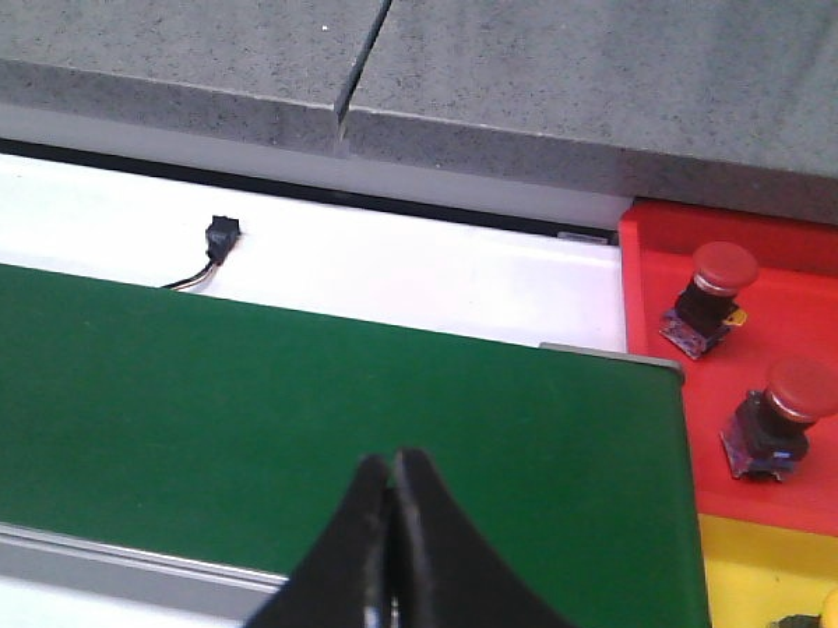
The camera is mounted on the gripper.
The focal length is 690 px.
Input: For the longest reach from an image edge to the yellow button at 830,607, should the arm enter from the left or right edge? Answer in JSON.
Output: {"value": "left"}
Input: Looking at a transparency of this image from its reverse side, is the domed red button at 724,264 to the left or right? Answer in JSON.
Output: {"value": "left"}
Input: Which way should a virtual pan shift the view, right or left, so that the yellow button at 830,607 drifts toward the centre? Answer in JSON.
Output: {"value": "right"}
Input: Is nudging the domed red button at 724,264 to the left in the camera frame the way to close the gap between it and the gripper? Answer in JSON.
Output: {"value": "yes"}
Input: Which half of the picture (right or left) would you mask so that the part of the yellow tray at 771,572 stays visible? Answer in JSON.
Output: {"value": "left"}
